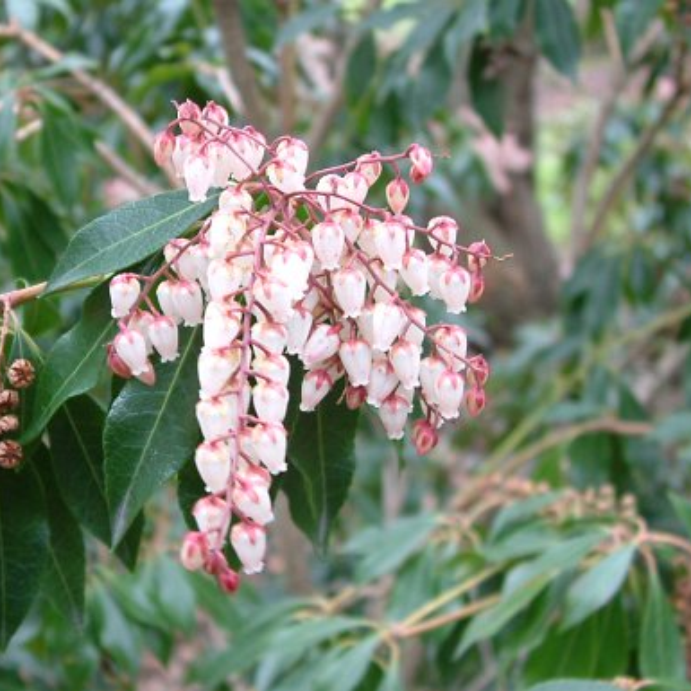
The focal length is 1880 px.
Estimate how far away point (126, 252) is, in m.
0.315
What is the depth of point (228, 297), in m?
0.297
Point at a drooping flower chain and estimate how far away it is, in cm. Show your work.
Position in the image: (293, 307)
Edges: (236, 587), (307, 149)
Span in pixels = sqrt((307 - 236)^2 + (587 - 149)^2) = 444 px
Physical span ≈ 7.3 cm
Depth = focal length * physical span / span in pixels = 1880 * 7.3 / 444 = 30.9 cm
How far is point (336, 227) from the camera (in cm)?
30.3
